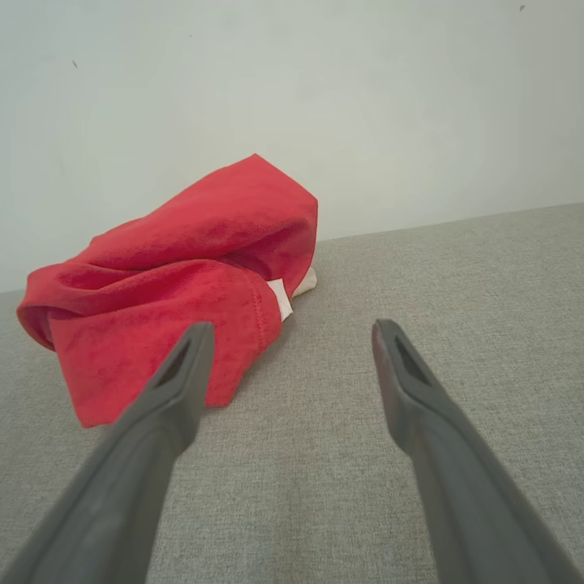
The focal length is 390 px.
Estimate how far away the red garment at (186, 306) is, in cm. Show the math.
True span ≈ 18.5 cm
Edges: (64, 374), (315, 235)
Span in pixels = √((315 − 64)² + (374 − 235)²) = 287 px
Depth = focal length × true span / span in pixels = 390 × 18.5 / 287 = 25.1 cm
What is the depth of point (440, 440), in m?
0.074
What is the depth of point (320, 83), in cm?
51.6
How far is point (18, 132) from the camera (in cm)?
56.6
